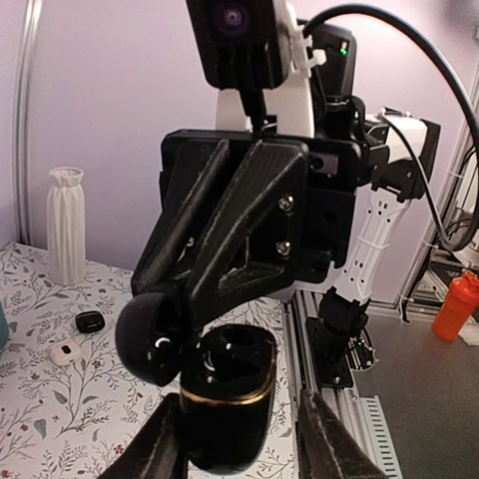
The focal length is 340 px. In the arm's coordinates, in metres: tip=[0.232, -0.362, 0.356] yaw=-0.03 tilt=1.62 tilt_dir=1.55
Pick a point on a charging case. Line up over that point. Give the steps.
Charging case: at (226, 398)
Going straight down, the gripper lands at: (243, 407)
Error right in the image: about -0.008 m
Error up in the image: about -0.017 m, after correcting for the viewing angle (in raw pixels, the point is above the landing spot)
Image right, in the arm's axes = (cos(yaw), sin(yaw)) = (cos(-0.03), sin(-0.03)) = (1.000, -0.030)
Image up, in the arm's axes = (-sin(yaw), cos(yaw)) = (0.030, 1.000)
Move = error right * image right + error up * image up = -0.008 * (1.000, -0.030) + (-0.017) * (0.030, 1.000) = (-0.009, -0.017) m
Target = tip + move = (0.232, -0.362) + (-0.009, -0.017) = (0.223, -0.379) m
Length of the move = sqrt((-0.009)^2 + (-0.017)^2) = 0.019 m
Lined up before moving (within 0.02 m)? 0.019 < 0.02, so yes
